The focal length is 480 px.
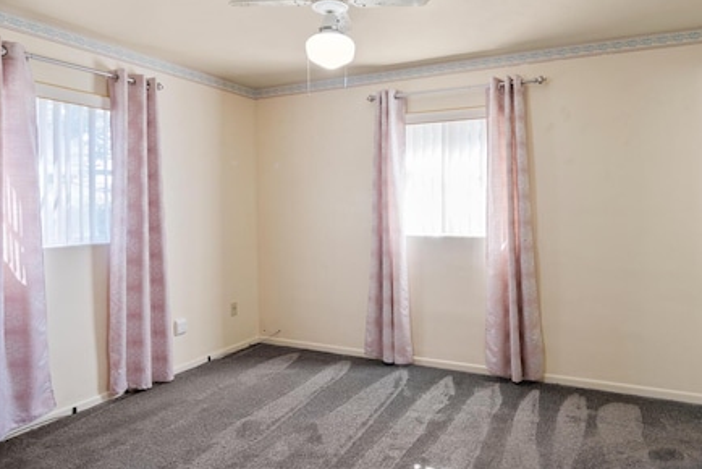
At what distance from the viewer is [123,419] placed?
3.12m

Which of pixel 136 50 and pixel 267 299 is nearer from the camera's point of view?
pixel 136 50

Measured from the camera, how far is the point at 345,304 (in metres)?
4.26

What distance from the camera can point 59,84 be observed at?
10.2ft

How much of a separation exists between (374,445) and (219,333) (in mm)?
2099

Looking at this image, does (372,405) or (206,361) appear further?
(206,361)

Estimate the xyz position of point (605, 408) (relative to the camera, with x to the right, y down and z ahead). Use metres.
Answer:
(1.62, 1.10, 2.92)

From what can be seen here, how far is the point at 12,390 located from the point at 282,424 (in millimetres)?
1512

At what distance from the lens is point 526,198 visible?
330cm

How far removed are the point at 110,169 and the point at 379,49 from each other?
78.7 inches

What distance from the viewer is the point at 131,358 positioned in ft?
11.6

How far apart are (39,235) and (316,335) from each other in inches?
90.5

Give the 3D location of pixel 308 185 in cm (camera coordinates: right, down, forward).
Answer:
(-37, -45, 437)

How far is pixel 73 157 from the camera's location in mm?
3205

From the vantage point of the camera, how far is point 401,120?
12.6ft

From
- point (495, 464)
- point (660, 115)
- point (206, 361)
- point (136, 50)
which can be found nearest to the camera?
point (495, 464)

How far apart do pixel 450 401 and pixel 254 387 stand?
140 cm

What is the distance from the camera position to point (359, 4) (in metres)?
2.06

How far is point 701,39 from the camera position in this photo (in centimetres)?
278

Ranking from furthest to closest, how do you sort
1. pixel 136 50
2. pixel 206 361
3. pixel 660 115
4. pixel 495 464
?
pixel 206 361 → pixel 136 50 → pixel 660 115 → pixel 495 464

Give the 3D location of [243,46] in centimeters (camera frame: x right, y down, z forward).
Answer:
(-72, -129, 332)

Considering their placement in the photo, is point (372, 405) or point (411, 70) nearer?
point (372, 405)

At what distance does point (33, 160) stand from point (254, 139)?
200 centimetres
